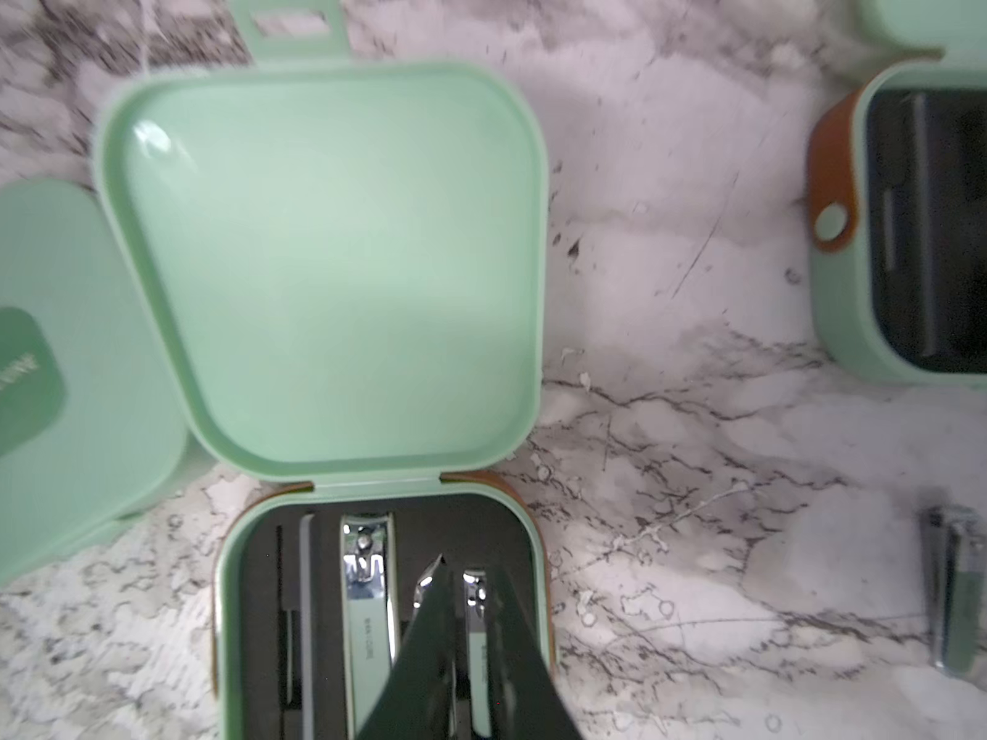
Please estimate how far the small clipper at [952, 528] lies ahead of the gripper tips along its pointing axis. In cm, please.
Still 4.8 centimetres.
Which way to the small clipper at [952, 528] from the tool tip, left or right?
Going by the photo, right.
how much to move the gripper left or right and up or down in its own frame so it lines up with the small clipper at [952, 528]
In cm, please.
It's 17.3 centimetres to the right and 3.0 centimetres down.
